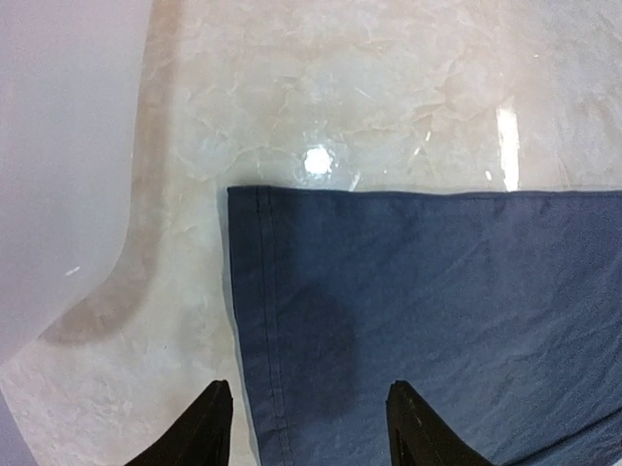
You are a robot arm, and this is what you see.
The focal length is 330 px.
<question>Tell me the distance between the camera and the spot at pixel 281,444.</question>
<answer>About 20.1 cm.</answer>
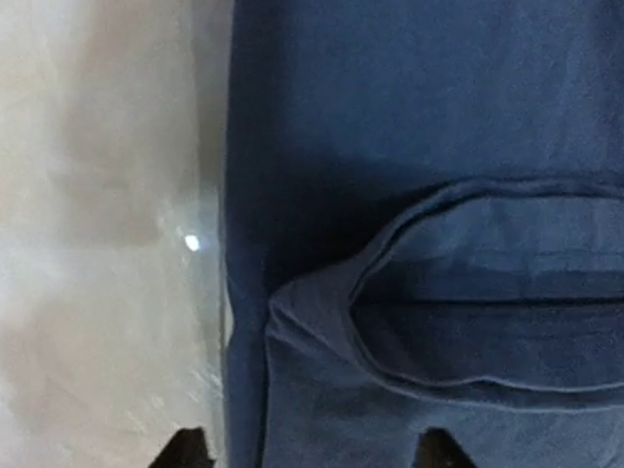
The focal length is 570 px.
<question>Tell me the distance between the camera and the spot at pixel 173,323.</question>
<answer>About 13.9 cm.</answer>
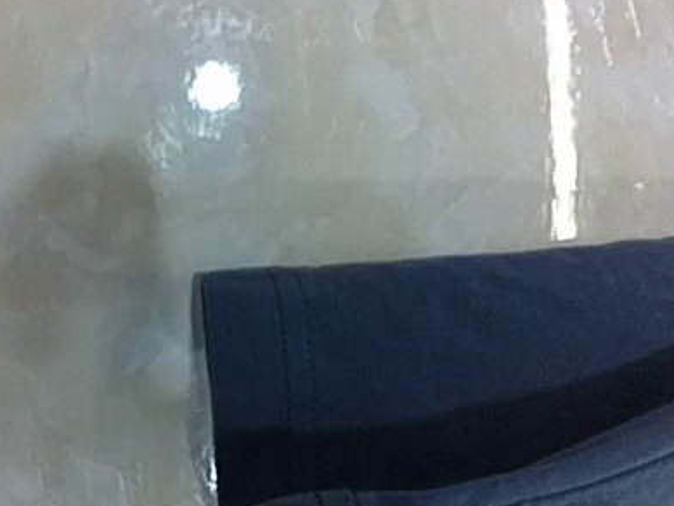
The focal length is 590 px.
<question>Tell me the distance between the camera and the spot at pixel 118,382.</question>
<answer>About 15.0 cm.</answer>
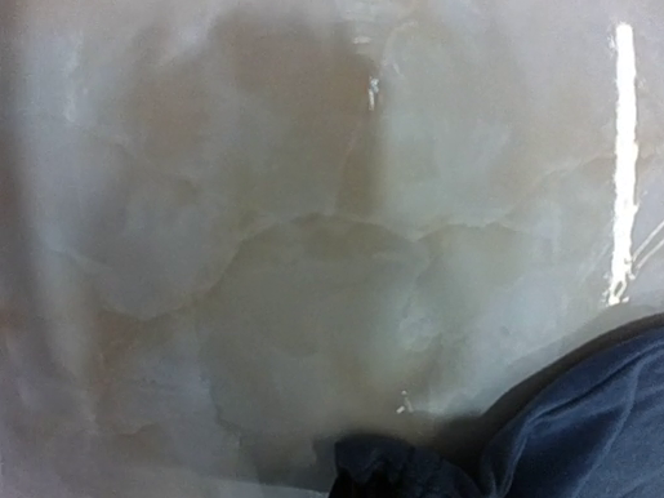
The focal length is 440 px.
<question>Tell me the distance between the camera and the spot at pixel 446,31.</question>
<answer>About 6.7 cm.</answer>
